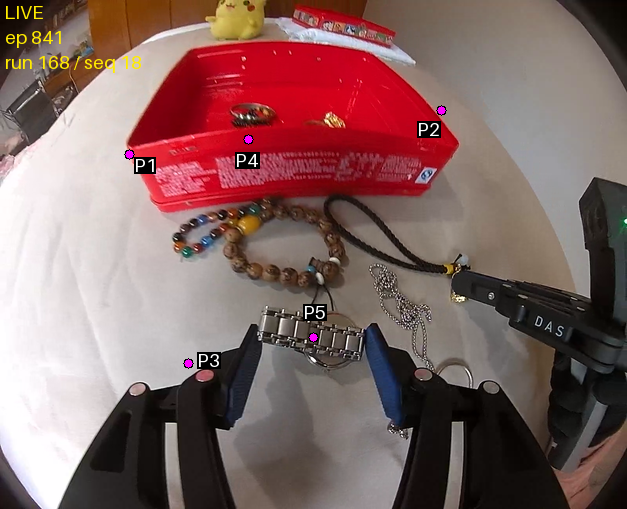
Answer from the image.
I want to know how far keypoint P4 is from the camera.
Roughly 122 millimetres
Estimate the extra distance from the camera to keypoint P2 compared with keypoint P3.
Roughly 207 millimetres
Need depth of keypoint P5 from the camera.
Roughly 116 millimetres
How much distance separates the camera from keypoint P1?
Roughly 177 millimetres
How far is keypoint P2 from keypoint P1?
Roughly 490 millimetres
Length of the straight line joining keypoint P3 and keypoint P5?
Roughly 80 millimetres
